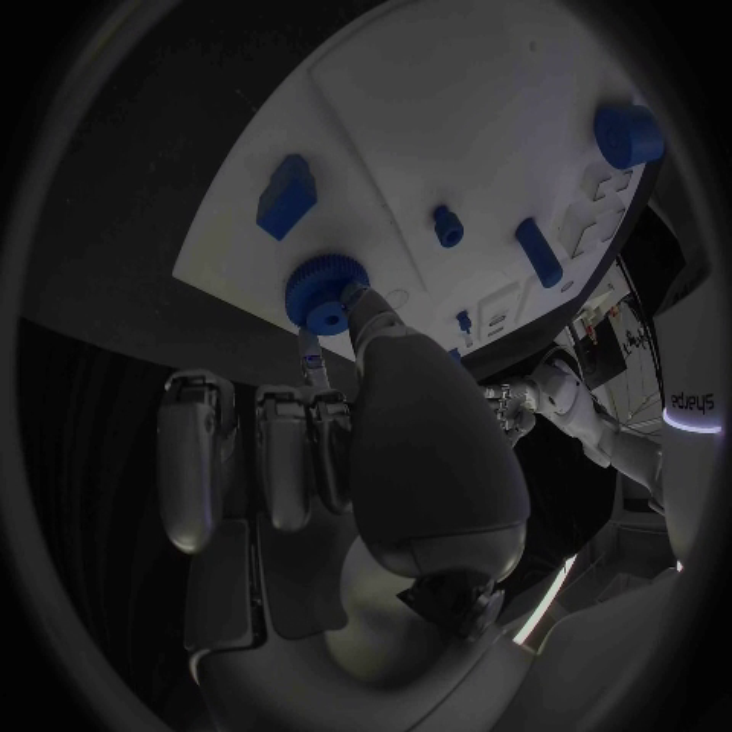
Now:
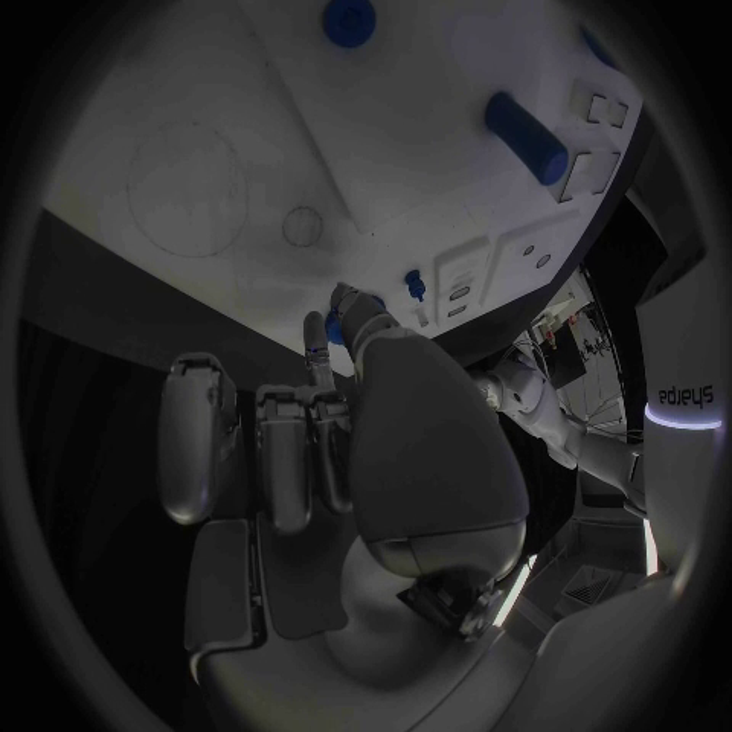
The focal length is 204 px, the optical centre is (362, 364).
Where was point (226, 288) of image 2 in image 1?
[333, 334]
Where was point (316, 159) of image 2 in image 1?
[409, 264]
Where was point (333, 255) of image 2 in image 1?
[410, 311]
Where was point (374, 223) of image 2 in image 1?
[441, 296]
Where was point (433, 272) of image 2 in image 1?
[477, 310]
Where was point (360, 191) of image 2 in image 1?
[435, 282]
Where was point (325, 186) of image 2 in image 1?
[412, 276]
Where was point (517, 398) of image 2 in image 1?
[551, 401]
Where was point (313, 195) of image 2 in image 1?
[403, 282]
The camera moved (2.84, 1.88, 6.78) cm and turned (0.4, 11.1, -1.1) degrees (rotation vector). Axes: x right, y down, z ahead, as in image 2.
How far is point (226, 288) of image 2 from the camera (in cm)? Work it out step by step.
In image 1: (333, 334)
Lens distortion: too large to triangulate
Depth ≈ 11.6 cm
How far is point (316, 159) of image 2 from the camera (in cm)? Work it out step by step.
In image 1: (409, 264)
Lens distortion: too large to triangulate
Depth ≈ 7.3 cm
